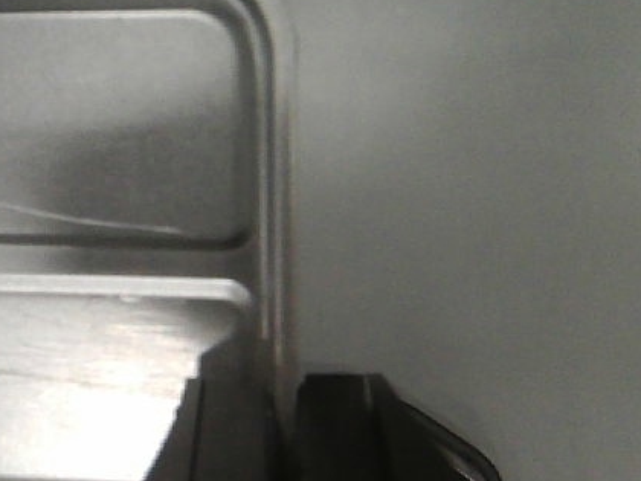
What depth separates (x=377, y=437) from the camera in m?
0.096

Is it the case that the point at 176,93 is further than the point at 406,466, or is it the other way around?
the point at 176,93

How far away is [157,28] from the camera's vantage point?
12.3 cm

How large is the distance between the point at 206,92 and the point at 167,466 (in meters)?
0.062

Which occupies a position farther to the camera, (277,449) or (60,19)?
(60,19)

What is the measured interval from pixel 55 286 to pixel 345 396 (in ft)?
0.185

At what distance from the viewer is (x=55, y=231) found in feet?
0.417

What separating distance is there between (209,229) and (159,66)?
2.9 cm

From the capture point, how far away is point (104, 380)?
0.441ft

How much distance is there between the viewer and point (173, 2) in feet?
0.399

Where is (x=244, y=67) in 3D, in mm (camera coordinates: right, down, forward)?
(-12, -28, 123)

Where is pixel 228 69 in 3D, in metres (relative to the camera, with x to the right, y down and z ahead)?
(-0.015, -0.028, 0.124)

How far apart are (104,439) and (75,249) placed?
38 millimetres

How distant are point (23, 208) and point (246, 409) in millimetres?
59

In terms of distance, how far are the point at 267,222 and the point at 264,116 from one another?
0.017 metres

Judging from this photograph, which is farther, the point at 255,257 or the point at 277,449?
the point at 255,257

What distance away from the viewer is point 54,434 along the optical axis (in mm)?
138

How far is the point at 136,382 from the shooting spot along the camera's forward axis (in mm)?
134

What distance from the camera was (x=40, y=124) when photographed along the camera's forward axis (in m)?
0.129

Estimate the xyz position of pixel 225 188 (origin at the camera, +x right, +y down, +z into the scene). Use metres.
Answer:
(-0.016, -0.009, 0.126)

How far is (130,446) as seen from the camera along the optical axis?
0.139 m
